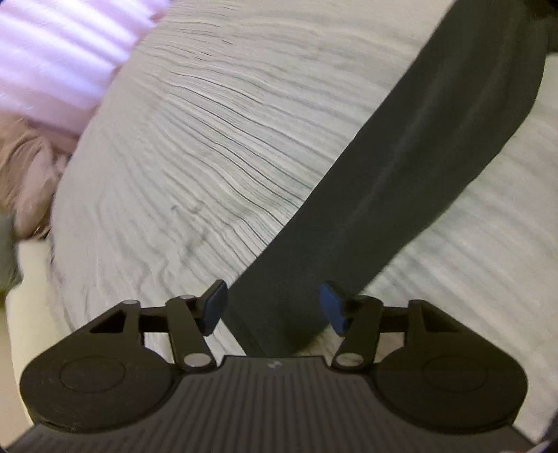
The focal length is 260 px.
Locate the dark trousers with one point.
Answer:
[401,181]

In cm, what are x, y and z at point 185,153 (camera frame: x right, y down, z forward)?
(-15.7, -13.6, 40.9)

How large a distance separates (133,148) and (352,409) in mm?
626

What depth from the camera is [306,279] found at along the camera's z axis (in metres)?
0.264

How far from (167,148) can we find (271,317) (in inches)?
14.13

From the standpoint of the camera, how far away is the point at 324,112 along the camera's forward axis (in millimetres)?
299

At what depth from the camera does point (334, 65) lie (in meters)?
0.302

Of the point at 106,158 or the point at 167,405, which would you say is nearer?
the point at 167,405

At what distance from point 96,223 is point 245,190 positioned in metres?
0.451

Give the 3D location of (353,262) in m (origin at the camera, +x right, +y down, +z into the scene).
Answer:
(0.072, 0.028, 0.246)

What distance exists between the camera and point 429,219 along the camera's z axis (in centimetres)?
21.9

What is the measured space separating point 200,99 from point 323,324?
0.423m

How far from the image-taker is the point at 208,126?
1.294 ft

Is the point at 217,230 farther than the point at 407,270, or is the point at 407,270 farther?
the point at 217,230

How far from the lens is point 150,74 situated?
22.46 inches

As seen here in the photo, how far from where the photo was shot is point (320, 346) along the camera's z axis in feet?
0.814

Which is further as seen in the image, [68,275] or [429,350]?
[68,275]

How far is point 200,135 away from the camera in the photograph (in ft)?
1.308
